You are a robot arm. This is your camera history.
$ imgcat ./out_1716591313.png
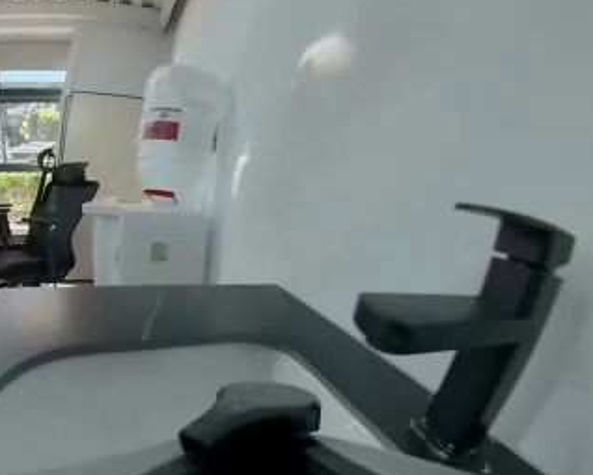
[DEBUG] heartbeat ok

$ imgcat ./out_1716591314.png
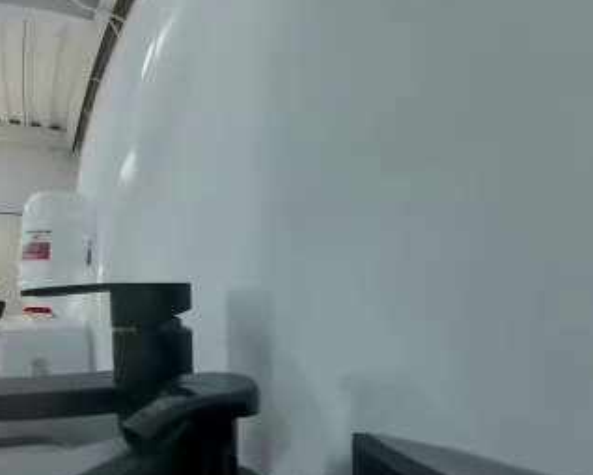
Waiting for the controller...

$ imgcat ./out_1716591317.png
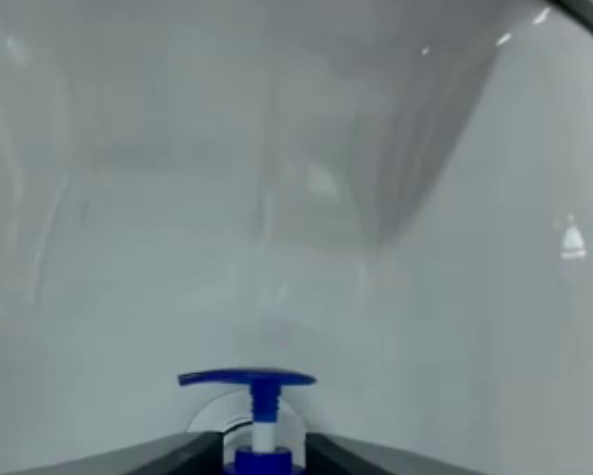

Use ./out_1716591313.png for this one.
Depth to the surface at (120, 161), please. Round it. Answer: 250 centimeters
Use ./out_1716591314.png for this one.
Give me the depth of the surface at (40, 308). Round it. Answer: 68 centimeters
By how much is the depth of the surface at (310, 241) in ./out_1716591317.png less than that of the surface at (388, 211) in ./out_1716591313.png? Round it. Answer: 19 centimeters
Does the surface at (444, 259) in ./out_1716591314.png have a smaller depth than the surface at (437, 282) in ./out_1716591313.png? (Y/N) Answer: Y
